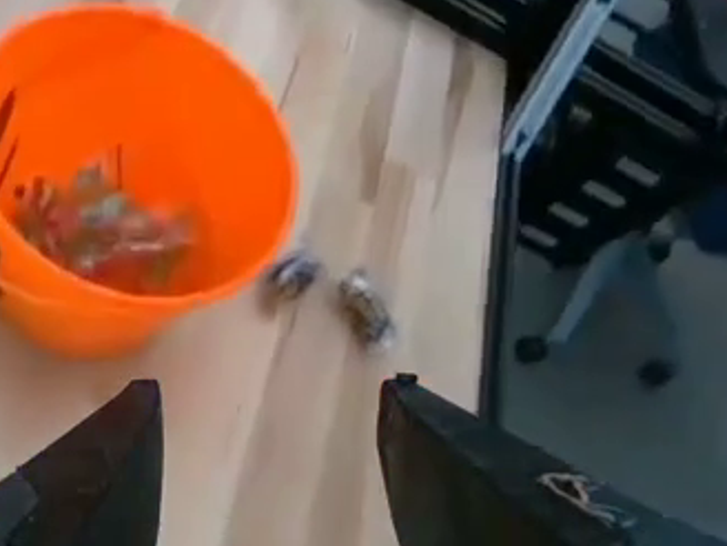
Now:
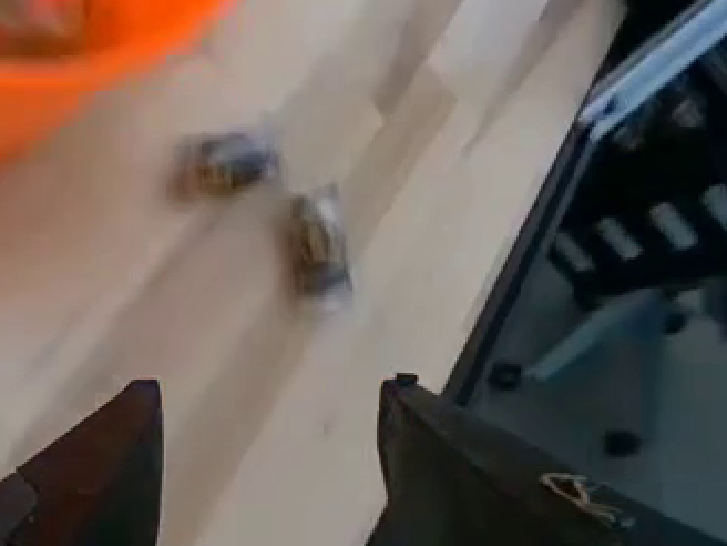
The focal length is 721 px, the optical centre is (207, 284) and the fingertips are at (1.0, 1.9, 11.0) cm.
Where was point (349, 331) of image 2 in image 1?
[402, 357]
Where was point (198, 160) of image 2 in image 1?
[272, 284]
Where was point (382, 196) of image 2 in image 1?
[392, 257]
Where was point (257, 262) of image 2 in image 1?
[330, 335]
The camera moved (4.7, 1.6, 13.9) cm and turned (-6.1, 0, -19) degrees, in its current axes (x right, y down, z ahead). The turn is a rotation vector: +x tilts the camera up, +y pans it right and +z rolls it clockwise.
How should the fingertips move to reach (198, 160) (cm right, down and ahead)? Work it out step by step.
In image 1: (272, 284)
Lens distortion: small
With the camera's turn undone = (272, 284) rotated by (6.1, 0, 19) degrees = (281, 230)
Disparity in x = 281 − 198 = 83 px
Pixels from centre = 281 − 207 = 74 px
Depth = (focal length × move right − pixels from centre × move ahead) / disparity = (721 × 4.7 − 74 × 13.9) / 83 = (3388.7 − 1028.6) / 83 = 2360.1 / 83 = 28.4 cm
Right of the camera = (x − centre x) × depth / focal length = (198 − 207) × 28.4 / 721 = -0.4 cm
Down from the camera = (y − centre y) × depth / focal length = (160 − 284) × 28.4 / 721 = -4.9 cm
From the fingertips = (right, down, depth) − fingertips = (-0.4, -4.9, 28.4) − (1.0, 1.9, 11.0) = (-1.4, -6.8, 17.4) cm
Would the fingertips close on that exact spot? no
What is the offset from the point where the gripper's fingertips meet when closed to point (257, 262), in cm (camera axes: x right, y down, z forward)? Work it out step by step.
In image 1: (330, 335)
Lens distortion: small
With the camera's turn undone = (330, 335) rotated by (6.1, 0, 19) degrees = (319, 297)
Disparity in x = 319 − 257 = 62 px
Pixels from centre = 319 − 207 = 112 px
Depth = (focal length × move right − pixels from centre × move ahead) / disparity = (721 × 4.7 − 112 × 13.9) / 62 = (3388.7 − 1556.8) / 62 = 1831.9 / 62 = 29.5 cm
Right of the camera = (x − centre x) × depth / focal length = (257 − 207) × 29.5 / 721 = 2.0 cm
Down from the camera = (y − centre y) × depth / focal length = (262 − 284) × 29.5 / 721 = -0.9 cm
From the fingertips = (right, down, depth) − fingertips = (2.0, -0.9, 29.5) − (1.0, 1.9, 11.0) = (1.0, -2.8, 18.5) cm
Would the fingertips close on that exact spot? no
